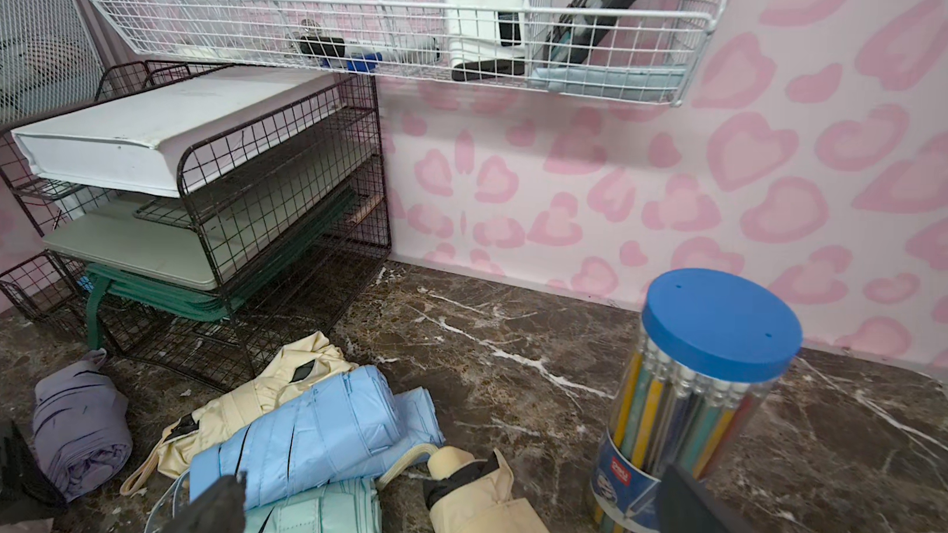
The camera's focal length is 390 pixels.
Which side of the storage box located at (118, 144) do I nudge, right or left, so it ends up closer to the middle of the image? Return JSON.

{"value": "left"}

Would you need to add to the blue lid located at (721, 324)'s x-coordinate to reach the centre's x? Return JSON.

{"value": "no"}

